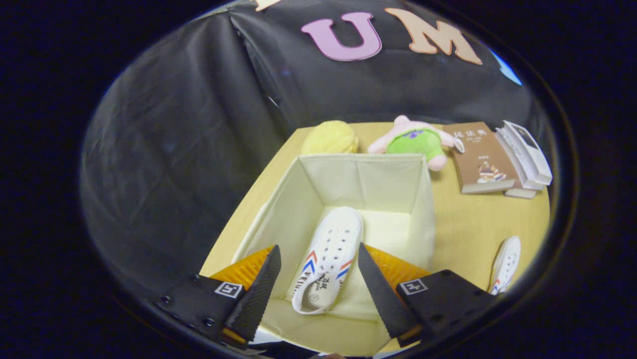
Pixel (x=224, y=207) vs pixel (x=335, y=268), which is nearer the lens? pixel (x=335, y=268)
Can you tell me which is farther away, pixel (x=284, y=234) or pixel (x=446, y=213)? pixel (x=446, y=213)
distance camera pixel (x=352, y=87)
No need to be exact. 61 cm
